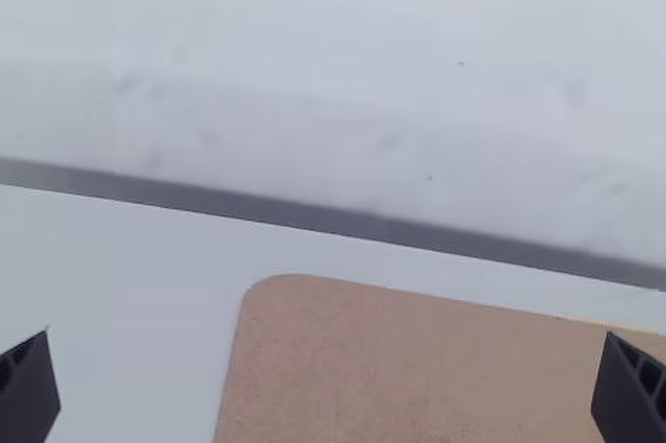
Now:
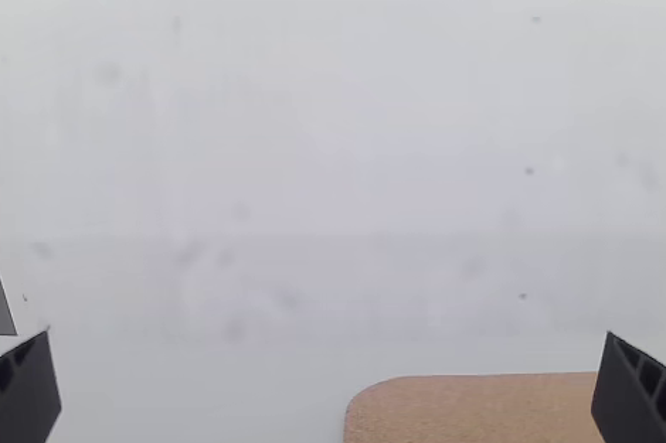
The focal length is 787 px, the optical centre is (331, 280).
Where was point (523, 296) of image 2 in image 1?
[427, 181]
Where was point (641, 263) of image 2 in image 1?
[545, 177]
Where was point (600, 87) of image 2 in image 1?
[543, 17]
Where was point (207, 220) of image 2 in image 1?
[145, 62]
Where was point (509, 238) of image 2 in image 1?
[424, 128]
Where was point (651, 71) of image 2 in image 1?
[597, 15]
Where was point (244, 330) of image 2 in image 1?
[162, 163]
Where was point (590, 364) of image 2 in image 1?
[467, 293]
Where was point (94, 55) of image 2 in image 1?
out of view
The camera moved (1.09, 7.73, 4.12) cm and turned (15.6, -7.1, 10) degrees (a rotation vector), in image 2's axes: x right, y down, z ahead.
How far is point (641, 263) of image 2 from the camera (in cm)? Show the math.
Same point in image 1: (545, 177)
Lens distortion: too large to triangulate
Estimated depth ≈ 76.0 cm
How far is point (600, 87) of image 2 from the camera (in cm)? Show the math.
Same point in image 1: (543, 17)
Lens distortion: too large to triangulate
Estimated depth ≈ 66.9 cm
